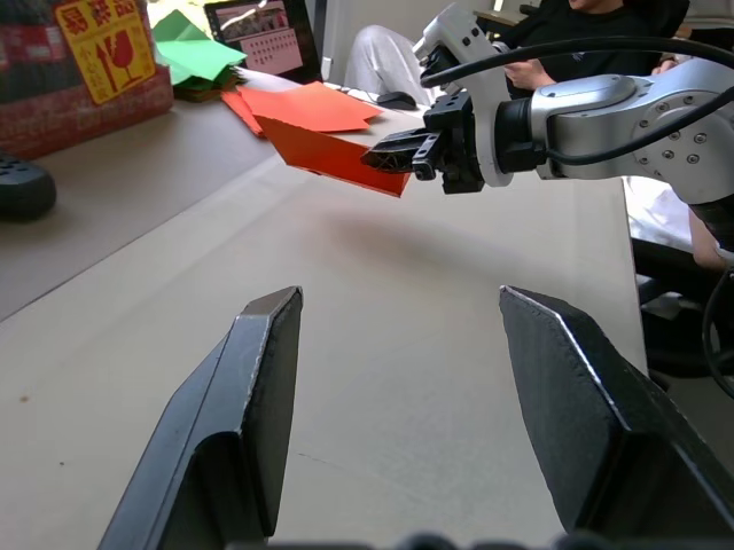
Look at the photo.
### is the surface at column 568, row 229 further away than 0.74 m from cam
nope

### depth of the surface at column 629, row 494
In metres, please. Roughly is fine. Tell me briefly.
The surface at column 629, row 494 has a depth from the camera of 0.06 m.

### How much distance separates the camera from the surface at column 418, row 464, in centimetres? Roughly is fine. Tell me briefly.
The surface at column 418, row 464 sits 24 cm from the camera.

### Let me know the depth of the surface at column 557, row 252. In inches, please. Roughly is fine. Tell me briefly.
The surface at column 557, row 252 lies at roughly 17 in from the camera.

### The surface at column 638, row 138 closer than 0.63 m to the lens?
yep

